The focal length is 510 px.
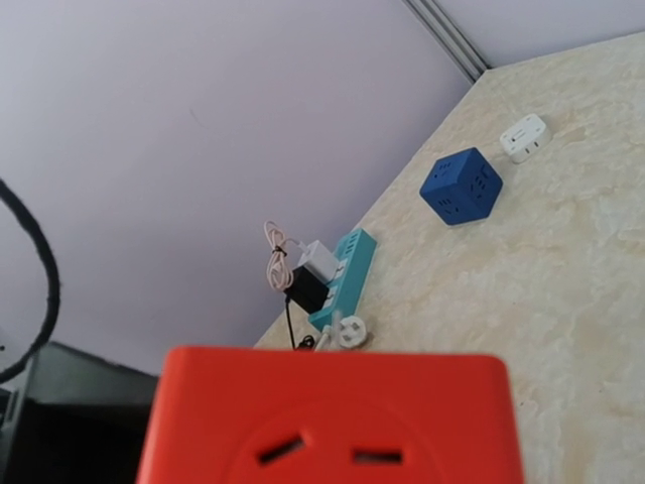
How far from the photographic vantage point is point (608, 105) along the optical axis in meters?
0.510

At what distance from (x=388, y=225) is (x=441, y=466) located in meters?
0.663

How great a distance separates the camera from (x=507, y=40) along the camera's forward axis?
777 mm

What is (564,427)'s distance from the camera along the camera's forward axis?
30.8cm

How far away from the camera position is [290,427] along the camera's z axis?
7.4 centimetres

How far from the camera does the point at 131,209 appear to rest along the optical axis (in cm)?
74.5

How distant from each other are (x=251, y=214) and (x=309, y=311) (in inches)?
9.46

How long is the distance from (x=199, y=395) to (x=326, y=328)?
0.540 metres

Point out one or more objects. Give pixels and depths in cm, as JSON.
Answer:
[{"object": "teal power strip", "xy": [345, 272], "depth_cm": 64.6}, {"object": "orange socket cube", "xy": [333, 424], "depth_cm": 7.4}]

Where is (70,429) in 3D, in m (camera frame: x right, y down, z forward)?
(-0.079, 0.060, 0.150)

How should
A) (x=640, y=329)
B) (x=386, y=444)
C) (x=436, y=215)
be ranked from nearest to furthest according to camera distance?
(x=386, y=444) → (x=640, y=329) → (x=436, y=215)

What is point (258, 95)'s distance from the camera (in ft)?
2.570

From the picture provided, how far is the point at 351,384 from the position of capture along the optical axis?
0.256ft

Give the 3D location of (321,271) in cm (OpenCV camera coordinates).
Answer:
(0.6, 3.7, 64.9)

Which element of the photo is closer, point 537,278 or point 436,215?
point 537,278

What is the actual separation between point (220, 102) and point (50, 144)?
261 millimetres

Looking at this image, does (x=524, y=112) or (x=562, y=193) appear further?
(x=524, y=112)

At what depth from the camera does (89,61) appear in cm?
69.2
